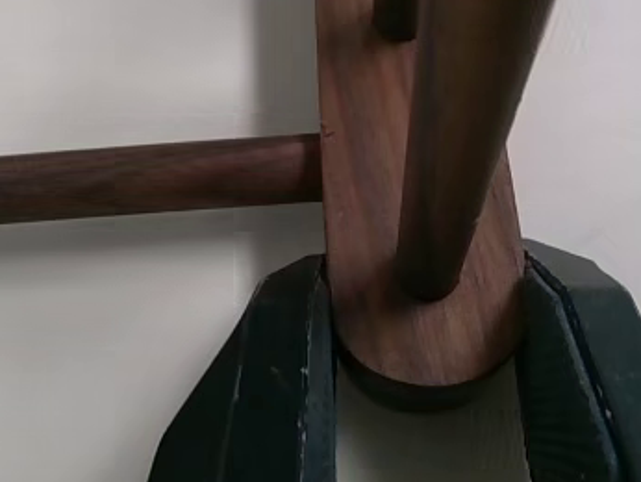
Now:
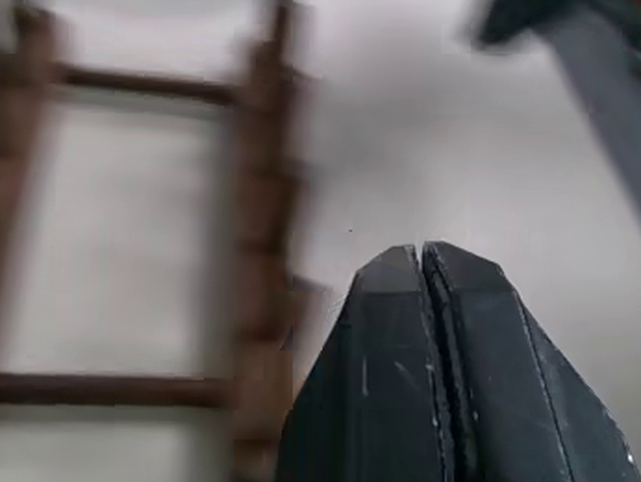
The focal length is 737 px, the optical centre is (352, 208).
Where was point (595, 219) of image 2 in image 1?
out of view
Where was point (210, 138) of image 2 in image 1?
out of view
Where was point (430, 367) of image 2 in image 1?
on the gripper
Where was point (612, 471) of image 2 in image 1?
on the gripper
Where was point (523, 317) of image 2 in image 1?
on the gripper
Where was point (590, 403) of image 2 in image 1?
on the gripper
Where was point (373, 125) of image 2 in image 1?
out of view
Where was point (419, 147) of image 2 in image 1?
out of view
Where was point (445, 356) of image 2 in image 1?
on the gripper
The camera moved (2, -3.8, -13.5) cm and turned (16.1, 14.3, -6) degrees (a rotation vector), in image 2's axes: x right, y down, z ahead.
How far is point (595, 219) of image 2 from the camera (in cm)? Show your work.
In image 1: out of view, so can't triangulate
Depth ≈ 33.5 cm
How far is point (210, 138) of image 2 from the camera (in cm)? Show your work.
In image 1: out of view, so can't triangulate
Depth ≈ 31.2 cm
